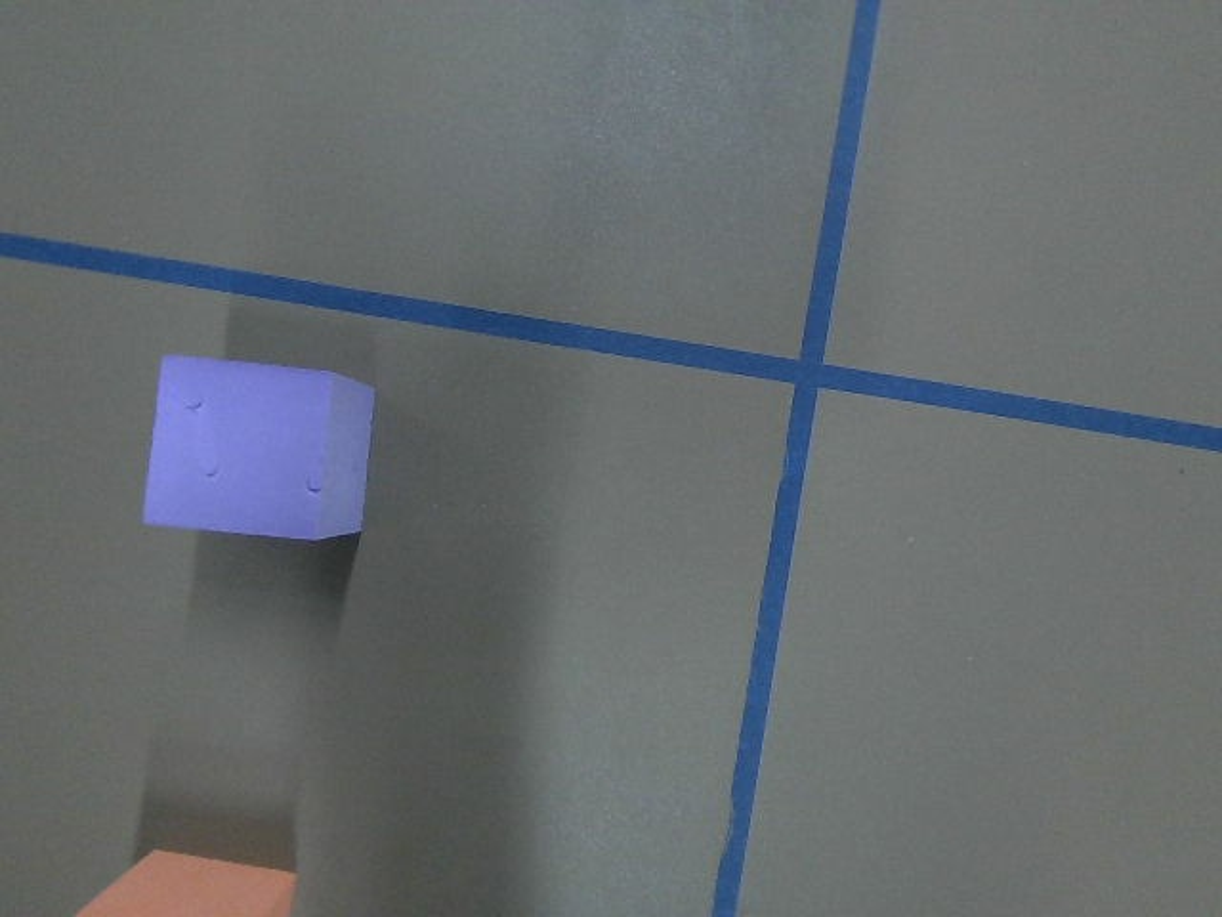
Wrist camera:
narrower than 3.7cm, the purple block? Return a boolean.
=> False
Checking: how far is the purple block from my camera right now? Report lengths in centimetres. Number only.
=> 31.0
